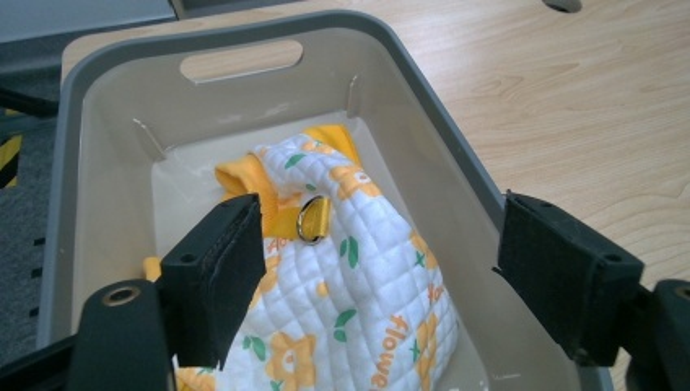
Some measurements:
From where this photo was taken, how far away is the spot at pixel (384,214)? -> I'd say 15.8 cm.
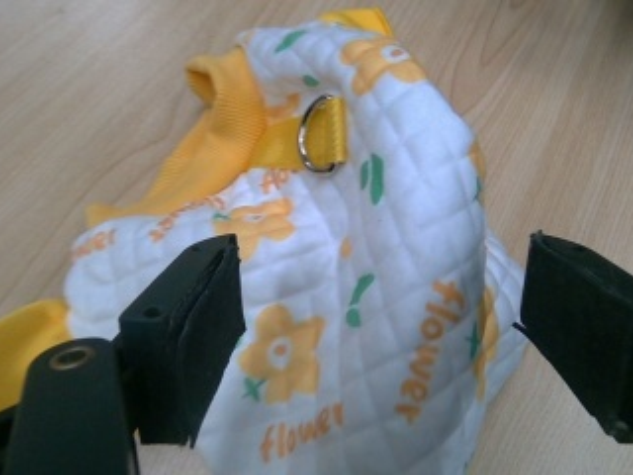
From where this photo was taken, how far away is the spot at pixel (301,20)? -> I'd say 23.4 cm.
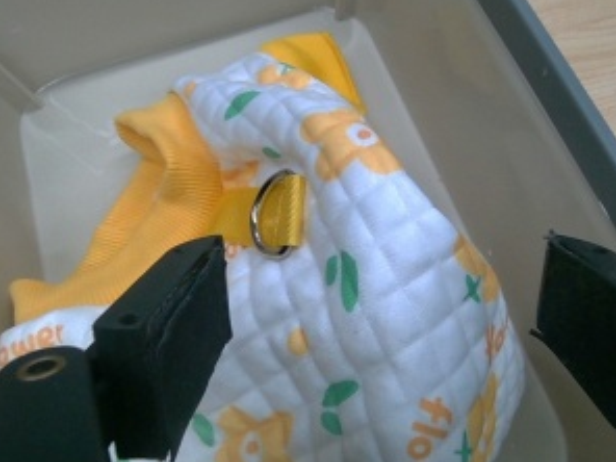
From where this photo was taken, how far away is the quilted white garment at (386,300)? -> I'd say 10.1 cm.
